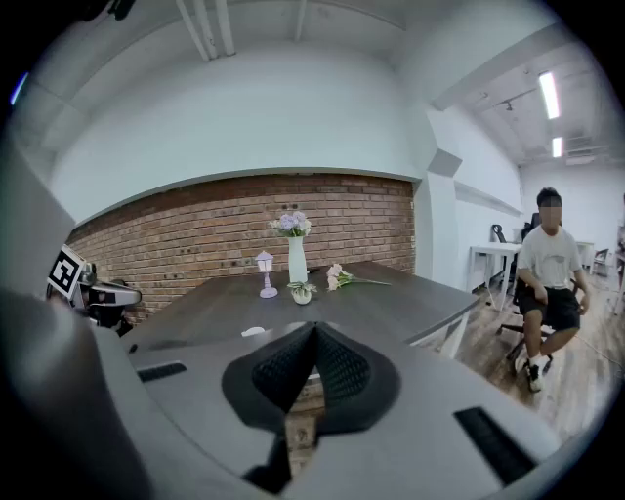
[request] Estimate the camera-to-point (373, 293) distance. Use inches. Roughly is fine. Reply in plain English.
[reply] Estimated at 21 inches.
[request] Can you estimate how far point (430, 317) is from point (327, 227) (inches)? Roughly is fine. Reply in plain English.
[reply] Roughly 33 inches in a straight line.
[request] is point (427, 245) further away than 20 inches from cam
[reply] yes
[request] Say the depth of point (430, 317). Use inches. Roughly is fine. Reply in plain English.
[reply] Point (430, 317) sits about 13 inches away.
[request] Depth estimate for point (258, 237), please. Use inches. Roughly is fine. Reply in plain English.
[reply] Approximately 38 inches.
